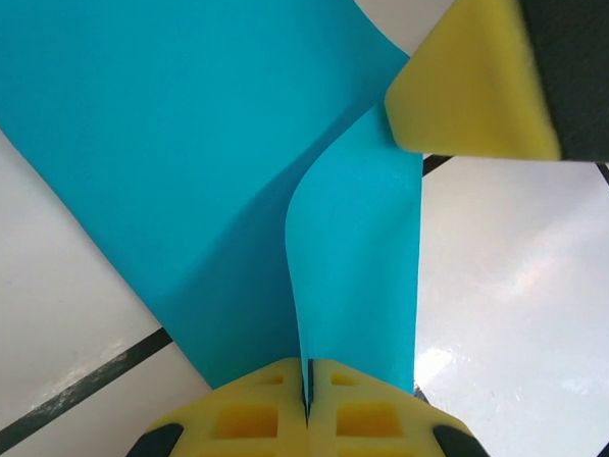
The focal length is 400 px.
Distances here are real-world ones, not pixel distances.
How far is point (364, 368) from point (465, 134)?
0.195 ft

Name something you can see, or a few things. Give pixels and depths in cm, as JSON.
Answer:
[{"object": "paper", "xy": [183, 139], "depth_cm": 9.6}]

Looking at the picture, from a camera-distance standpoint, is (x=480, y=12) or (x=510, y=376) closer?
(x=480, y=12)

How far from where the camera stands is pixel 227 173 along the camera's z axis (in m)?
0.097

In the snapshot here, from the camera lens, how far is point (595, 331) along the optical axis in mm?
124

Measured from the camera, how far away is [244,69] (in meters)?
0.103

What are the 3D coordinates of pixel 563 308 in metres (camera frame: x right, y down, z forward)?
(0.079, 0.024, 0.122)

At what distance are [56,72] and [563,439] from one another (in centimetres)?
16.4

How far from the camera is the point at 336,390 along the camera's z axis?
0.245 feet

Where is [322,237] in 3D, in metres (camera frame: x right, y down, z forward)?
(0.005, 0.002, 0.101)

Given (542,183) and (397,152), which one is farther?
(542,183)

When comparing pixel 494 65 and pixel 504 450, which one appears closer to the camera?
pixel 494 65

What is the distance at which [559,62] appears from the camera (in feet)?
0.207

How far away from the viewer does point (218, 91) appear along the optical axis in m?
0.100

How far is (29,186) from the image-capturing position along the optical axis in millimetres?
87

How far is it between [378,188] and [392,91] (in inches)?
0.94

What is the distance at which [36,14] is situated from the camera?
91 millimetres

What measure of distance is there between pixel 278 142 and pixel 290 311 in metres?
0.042
